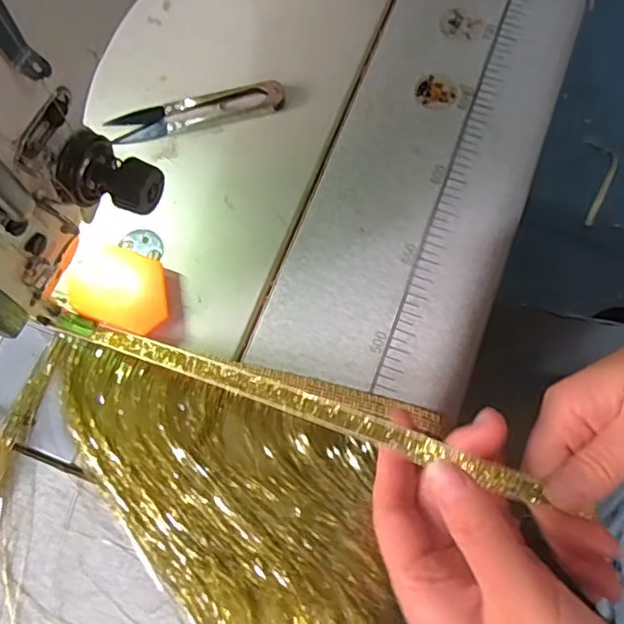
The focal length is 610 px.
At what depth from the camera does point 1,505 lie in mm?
285

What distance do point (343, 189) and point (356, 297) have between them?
62 millimetres

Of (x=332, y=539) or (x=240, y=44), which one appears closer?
(x=332, y=539)

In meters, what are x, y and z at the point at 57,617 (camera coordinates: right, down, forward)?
(-0.113, 0.136, 0.270)

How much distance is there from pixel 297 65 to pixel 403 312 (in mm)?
165

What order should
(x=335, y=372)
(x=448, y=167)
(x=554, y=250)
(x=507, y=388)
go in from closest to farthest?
(x=335, y=372)
(x=448, y=167)
(x=507, y=388)
(x=554, y=250)

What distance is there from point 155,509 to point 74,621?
58 millimetres

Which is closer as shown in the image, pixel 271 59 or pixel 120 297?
pixel 120 297

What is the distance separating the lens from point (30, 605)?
0.890 ft

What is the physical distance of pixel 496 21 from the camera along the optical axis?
361mm

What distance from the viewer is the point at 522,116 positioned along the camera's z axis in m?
0.345

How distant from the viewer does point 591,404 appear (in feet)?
0.810

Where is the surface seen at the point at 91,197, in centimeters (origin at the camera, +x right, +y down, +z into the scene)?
(-7.4, -3.8, 20.2)

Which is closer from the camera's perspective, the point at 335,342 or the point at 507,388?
the point at 335,342

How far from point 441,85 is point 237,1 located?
5.47 inches

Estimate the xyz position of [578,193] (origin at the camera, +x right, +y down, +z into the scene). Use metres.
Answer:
(0.473, -0.210, 1.077)

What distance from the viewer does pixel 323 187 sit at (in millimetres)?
331

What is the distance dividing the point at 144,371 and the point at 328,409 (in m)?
0.099

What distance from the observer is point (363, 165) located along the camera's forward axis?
33.3 centimetres

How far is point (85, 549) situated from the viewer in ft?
0.912

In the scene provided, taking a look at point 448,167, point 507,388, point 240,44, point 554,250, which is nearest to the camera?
point 448,167

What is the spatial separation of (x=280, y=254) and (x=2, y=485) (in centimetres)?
17.6

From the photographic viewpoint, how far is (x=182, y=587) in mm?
269
